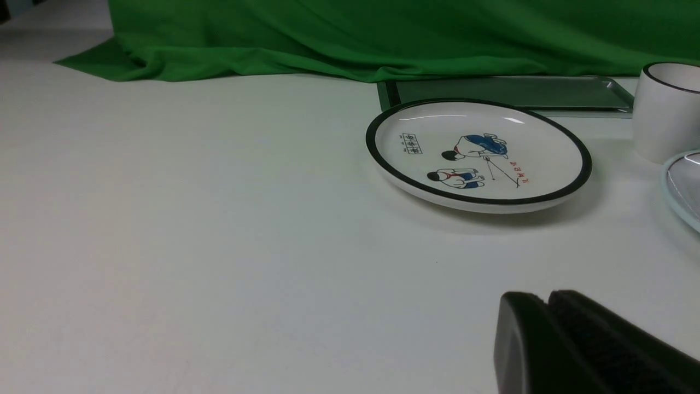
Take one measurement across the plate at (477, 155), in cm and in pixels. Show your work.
Physical size ≈ 18.4 cm
Edges: (366, 137), (589, 174)
Apparent size = √((589 − 366)² + (174 − 137)²) = 226 px
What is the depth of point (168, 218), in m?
0.37
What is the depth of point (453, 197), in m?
0.36
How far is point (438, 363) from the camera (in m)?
0.27
